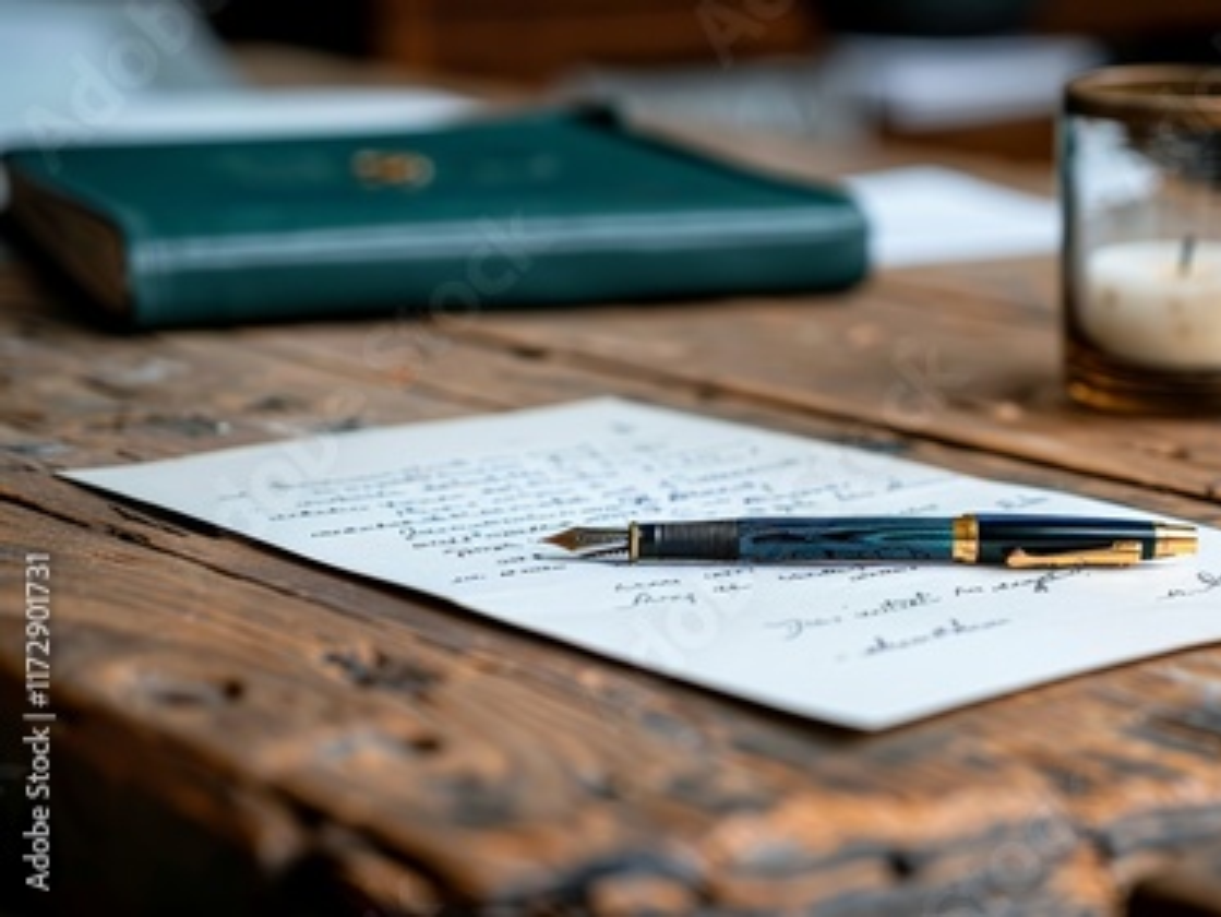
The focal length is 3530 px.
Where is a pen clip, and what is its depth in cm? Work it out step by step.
Location: (1078, 558)
Endpoints: (1006, 561), (1140, 551)
Apparent size = √((1140 − 1006)² + (561 − 551)²) = 134 px
Actual size ≈ 3.1 cm
Depth = focal length × actual size / apparent size = 3530 × 3.1 / 134 = 81.7 cm
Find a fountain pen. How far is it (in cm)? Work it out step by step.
Location: (888, 542)
Endpoints: (548, 542), (1196, 542)
Apparent size = 1196 − 548 = 648 px
Actual size ≈ 15.0 cm
Depth = focal length × actual size / apparent size = 3530 × 15.0 / 648 = 81.7 cm
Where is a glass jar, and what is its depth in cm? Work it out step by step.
Location: (1193, 237)
Endpoints: (1180, 411), (1206, 70)
Apparent size = √((1206 − 1180)² + (411 − 70)²) = 342 px
Actual size ≈ 9.7 cm
Depth = focal length × actual size / apparent size = 3530 × 9.7 / 342 = 100.1 cm
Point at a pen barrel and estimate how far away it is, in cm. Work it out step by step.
Location: (797, 538)
Endpoints: (639, 542), (950, 538)
Apparent size = √((950 − 639)² + (542 − 538)²) = 311 px
Actual size ≈ 7.2 cm
Depth = focal length × actual size / apparent size = 3530 × 7.2 / 311 = 81.7 cm
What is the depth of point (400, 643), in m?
0.756
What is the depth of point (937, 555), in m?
0.818
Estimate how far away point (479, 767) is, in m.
0.684
